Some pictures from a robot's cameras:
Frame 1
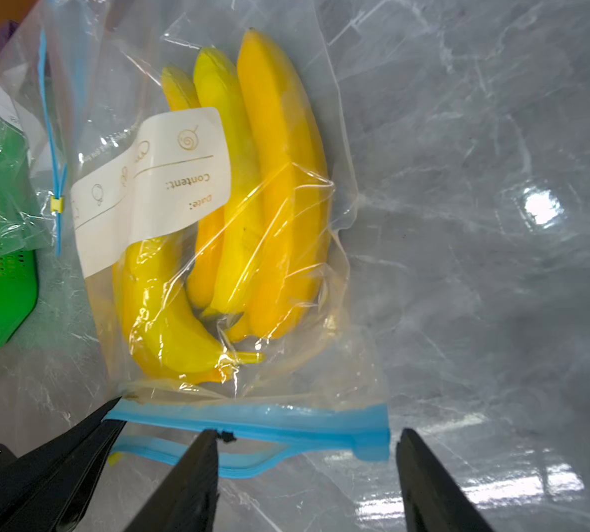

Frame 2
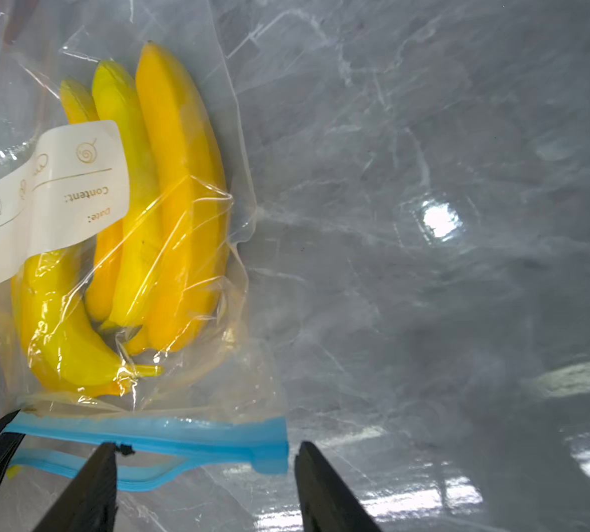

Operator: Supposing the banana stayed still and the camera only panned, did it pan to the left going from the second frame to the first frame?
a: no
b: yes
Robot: b: yes
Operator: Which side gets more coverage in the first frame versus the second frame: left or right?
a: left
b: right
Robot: a: left
